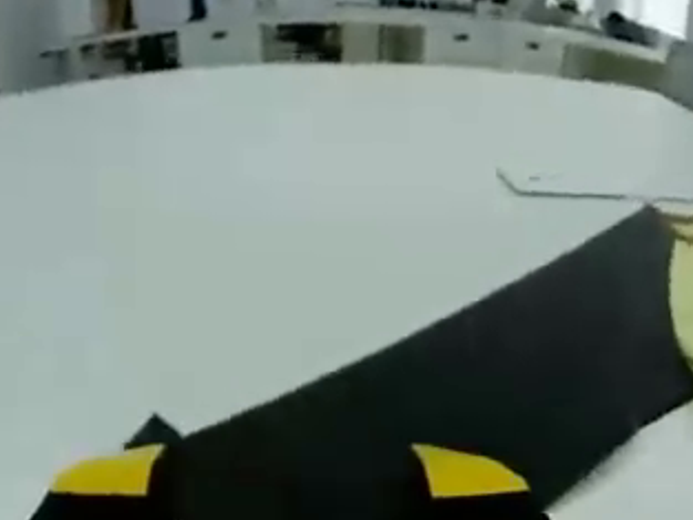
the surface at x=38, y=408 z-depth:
7.2 in.
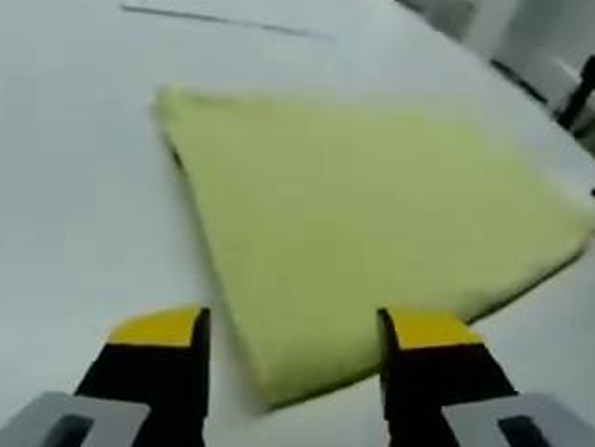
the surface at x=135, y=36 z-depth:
12.8 in.
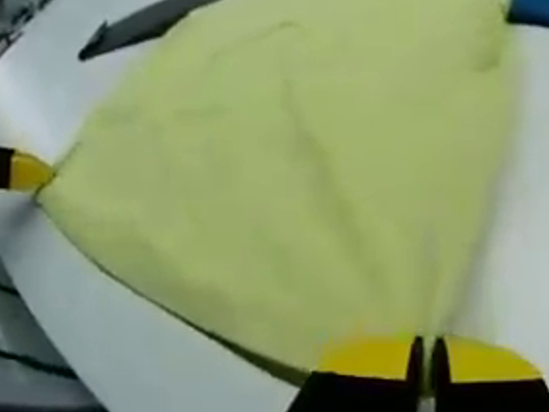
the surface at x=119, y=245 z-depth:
9.3 in.
